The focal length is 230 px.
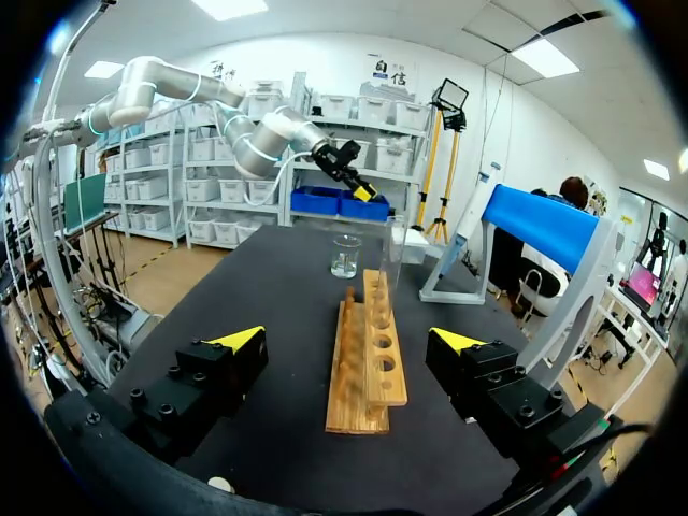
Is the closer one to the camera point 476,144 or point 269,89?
point 269,89

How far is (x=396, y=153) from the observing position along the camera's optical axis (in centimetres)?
172.1

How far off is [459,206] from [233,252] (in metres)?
2.50

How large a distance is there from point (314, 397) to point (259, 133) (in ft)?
1.83

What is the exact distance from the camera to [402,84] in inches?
75.12

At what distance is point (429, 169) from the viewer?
170.1cm

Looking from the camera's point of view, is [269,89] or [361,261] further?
[269,89]

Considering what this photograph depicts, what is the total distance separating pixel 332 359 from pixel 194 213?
2626mm

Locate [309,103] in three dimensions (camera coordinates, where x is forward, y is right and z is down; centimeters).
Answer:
(192.0, -40.0, -149.7)

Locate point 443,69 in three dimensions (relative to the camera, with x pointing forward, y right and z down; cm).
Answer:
(178.8, 107.9, -208.0)

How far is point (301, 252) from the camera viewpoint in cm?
61.6

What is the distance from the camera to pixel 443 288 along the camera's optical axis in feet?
1.69

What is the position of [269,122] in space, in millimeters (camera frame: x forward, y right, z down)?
(469, -195, -320)

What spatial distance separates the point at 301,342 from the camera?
0.32 m

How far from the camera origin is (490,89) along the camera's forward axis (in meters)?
1.81

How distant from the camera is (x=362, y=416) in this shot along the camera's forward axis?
19.9cm

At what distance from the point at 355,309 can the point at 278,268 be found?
0.752 feet

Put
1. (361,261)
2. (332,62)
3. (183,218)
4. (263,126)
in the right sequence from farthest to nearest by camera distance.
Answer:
(183,218) → (332,62) → (361,261) → (263,126)

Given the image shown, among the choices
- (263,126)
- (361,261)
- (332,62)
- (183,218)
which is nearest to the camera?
(263,126)

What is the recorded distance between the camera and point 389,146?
1.68 m

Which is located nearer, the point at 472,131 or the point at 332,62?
the point at 332,62

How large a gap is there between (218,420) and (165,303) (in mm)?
1682

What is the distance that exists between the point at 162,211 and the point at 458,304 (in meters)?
3.20
